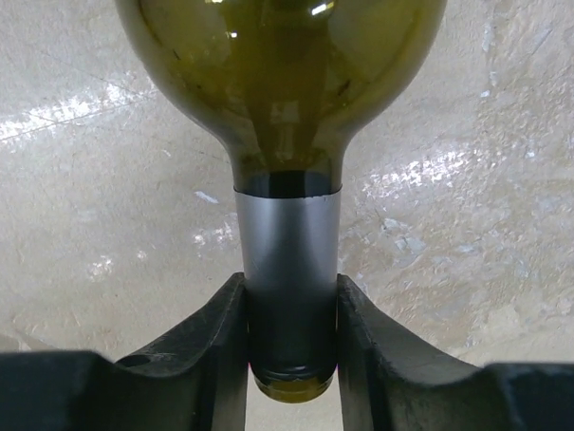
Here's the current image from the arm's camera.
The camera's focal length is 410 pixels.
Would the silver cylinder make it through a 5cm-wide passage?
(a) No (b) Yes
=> b
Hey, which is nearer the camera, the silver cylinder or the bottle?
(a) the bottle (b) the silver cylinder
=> a
